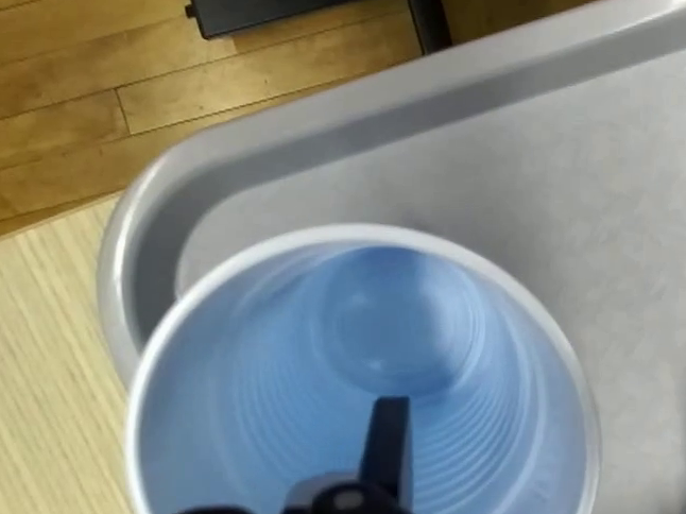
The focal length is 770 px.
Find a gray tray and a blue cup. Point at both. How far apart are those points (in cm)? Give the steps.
Gray tray: pixel (648, 146), depth ~ 25.5 cm
Blue cup: pixel (356, 312), depth ~ 26.1 cm
Difference across the image ~ 11.1 cm
Depth difference = 26.1 - 25.5 = 0.6 cm
Straight-line distance = sqrt(difference across the image**2 + depth difference**2) = sqrt(11.1**2 + 0.6**2) = 11.1 cm
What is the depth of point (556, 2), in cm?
93.3
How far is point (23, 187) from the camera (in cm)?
98.1
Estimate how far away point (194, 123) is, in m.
0.967
